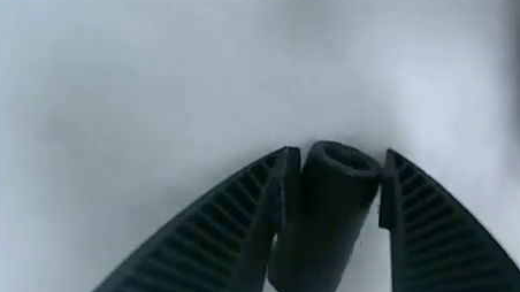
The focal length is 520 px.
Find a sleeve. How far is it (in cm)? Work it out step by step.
Location: (321, 228)
Endpoints: (298, 215), (358, 237)
Span in the image = √((358 − 298)² + (237 − 215)²) = 64 px
Real span ≈ 1.7 cm
Distance from the camera = focal length × real span / span in the image = 520 × 1.7 / 64 = 13.8 cm
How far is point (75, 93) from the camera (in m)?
0.142
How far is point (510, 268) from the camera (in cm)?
9.1
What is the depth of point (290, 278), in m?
0.136
